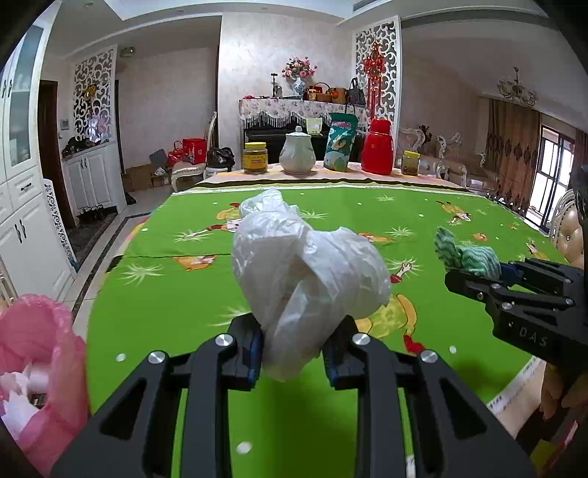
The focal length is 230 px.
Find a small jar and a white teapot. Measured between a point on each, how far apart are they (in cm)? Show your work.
Small jar: at (256, 152), depth ≈ 74.1 cm
White teapot: at (297, 156), depth ≈ 72.4 cm
Offset across the image ≈ 14.5 cm
Depth offset = 74.1 - 72.4 = 1.7 cm
Total distance = √(offset across the image² + depth offset²) = √(14.5² + 1.7²) = 14.6 cm
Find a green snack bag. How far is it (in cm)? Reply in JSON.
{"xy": [344, 125], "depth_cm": 78.6}
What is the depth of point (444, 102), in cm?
300.1
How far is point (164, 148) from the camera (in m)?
3.152
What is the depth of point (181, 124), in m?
3.046
